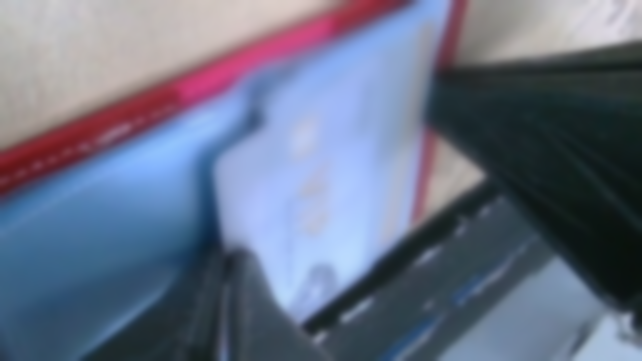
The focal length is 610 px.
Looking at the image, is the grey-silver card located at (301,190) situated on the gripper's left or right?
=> right
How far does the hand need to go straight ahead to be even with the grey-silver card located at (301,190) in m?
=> 0.019 m
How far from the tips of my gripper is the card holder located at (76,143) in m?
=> 0.053 m
